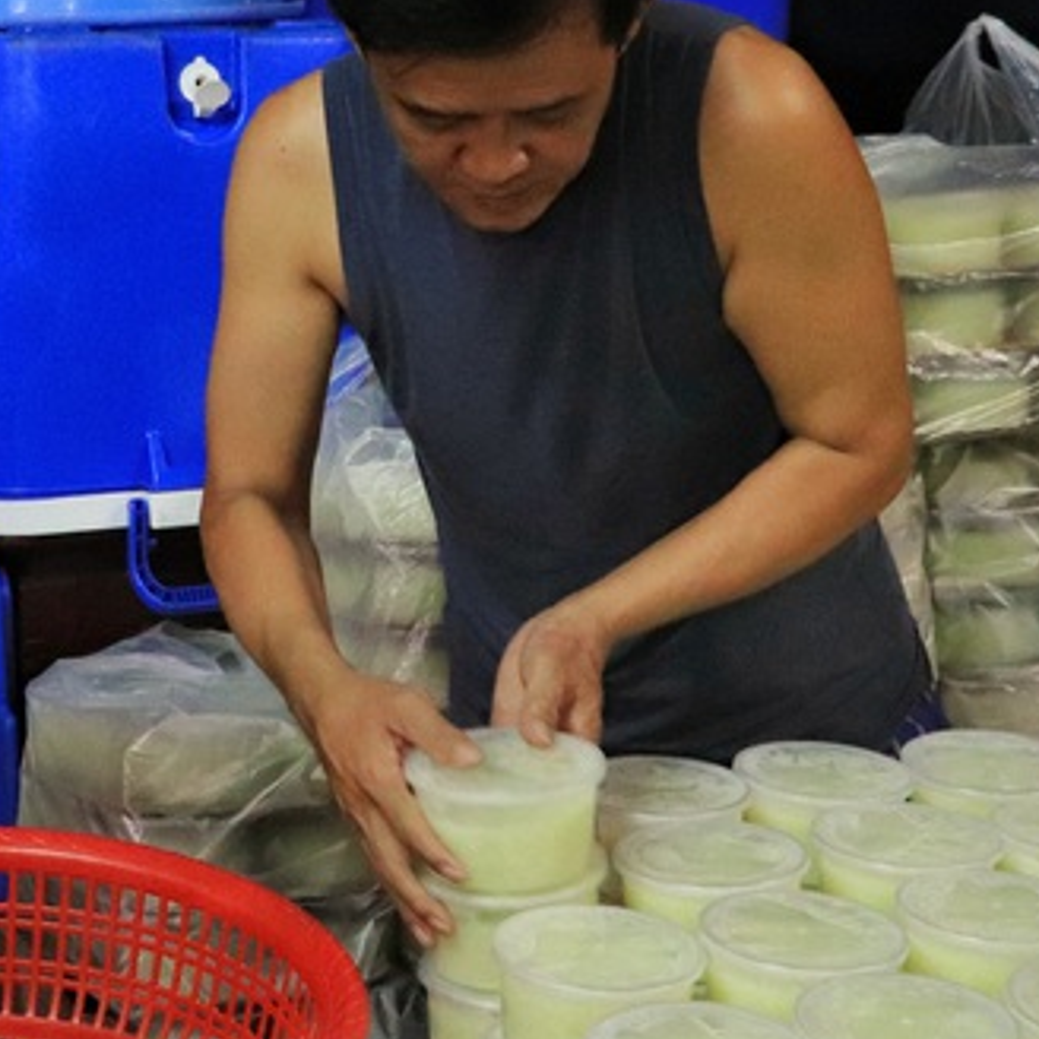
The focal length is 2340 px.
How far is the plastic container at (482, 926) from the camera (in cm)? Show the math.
Edges: (437, 991), (596, 847)
Physical size ≈ 13.4 cm
Size in pixels = √((596 - 437)² + (991 - 847)²) = 215 px
Distance from the camera = focal length · physical size / size in pixels = 2340 · 13.4 / 215 = 145.8 cm
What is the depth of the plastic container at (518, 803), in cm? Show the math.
Edges: (407, 779), (604, 779)
Physical size ≈ 12.1 cm
Size in pixels = 604 - 407 = 197 px
Distance from the camera = focal length · physical size / size in pixels = 2340 · 12.1 / 197 = 143.7 cm
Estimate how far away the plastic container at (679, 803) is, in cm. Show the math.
Edges: (598, 828), (747, 786)
Physical size ≈ 10.6 cm
Size in pixels = √((747 - 598)² + (828 - 786)²) = 155 px
Distance from the camera = focal length · physical size / size in pixels = 2340 · 10.6 / 155 = 160.0 cm
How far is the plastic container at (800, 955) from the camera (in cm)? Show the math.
Edges: (704, 965), (904, 943)
Physical size ≈ 11.7 cm
Size in pixels = √((904 - 704)² + (965 - 943)²) = 201 px
Distance from the camera = focal length · physical size / size in pixels = 2340 · 11.7 / 201 = 136.2 cm
